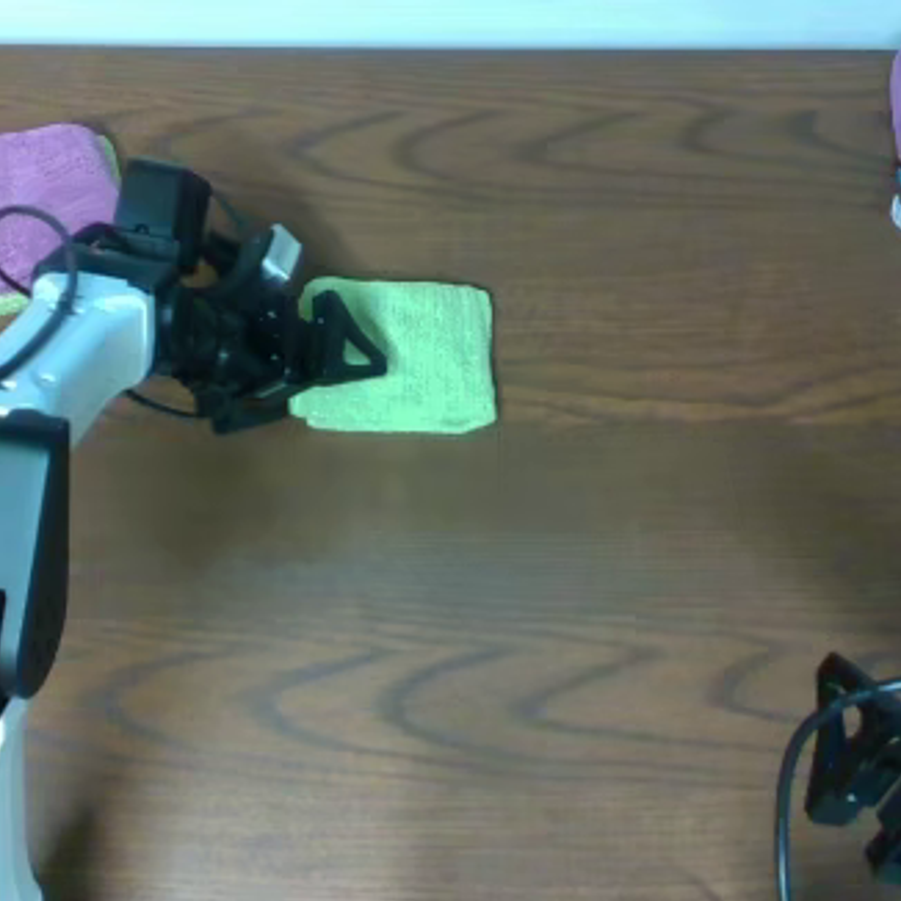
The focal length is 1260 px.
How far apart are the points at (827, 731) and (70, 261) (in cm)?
46.9
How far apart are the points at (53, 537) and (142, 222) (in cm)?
29.8
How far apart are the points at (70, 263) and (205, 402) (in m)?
0.201
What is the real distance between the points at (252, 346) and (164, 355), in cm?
11.2
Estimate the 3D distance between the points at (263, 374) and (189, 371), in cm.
5.2
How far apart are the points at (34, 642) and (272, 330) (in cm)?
36.1
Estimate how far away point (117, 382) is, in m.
0.678
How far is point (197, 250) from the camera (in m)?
0.816
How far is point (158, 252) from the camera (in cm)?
77.9
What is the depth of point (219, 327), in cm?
83.0
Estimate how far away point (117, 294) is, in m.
0.684
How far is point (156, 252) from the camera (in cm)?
77.9
